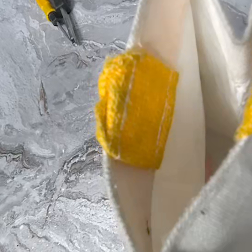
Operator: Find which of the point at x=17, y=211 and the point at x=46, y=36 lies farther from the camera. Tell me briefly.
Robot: The point at x=46, y=36 is further away.
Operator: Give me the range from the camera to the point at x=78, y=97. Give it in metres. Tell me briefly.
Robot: Roughly 0.419 m.
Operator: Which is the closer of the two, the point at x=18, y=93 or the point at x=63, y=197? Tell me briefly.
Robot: The point at x=63, y=197, I think.
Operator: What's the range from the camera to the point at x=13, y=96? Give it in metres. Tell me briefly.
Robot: Approximately 0.467 m.
